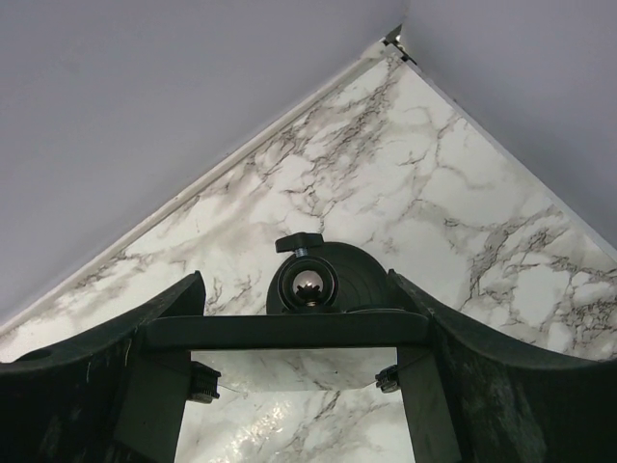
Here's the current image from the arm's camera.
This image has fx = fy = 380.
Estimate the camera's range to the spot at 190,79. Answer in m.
0.290 metres.
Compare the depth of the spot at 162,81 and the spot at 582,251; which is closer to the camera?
The spot at 162,81.
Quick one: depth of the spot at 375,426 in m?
0.310 metres.
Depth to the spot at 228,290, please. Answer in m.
0.351 metres.
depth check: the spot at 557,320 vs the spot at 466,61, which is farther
The spot at 466,61.
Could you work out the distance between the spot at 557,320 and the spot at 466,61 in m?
0.256 metres.
